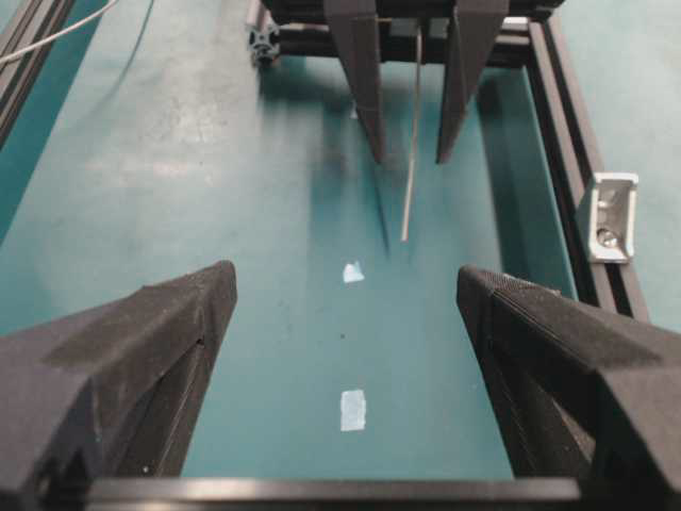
Question: From the teal table at (193, 160), how far is the fitting at (609, 216) (m)?
Answer: 0.217 meters

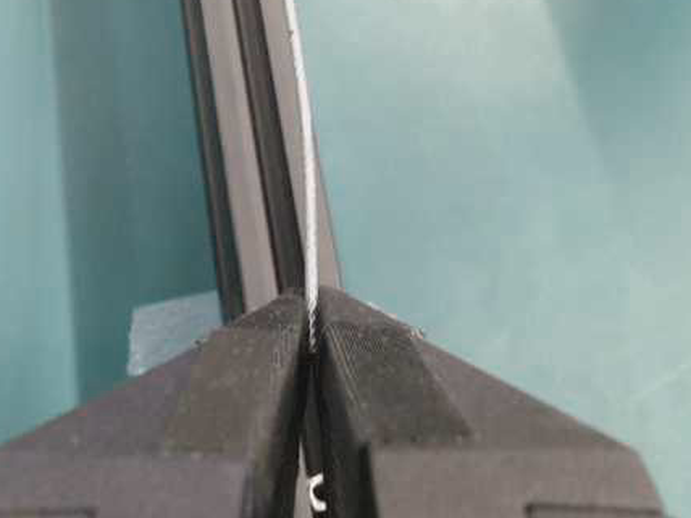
Question: From the spot at pixel (318, 44), how far is the spot at pixel (133, 401) (m)?
Answer: 0.194 meters

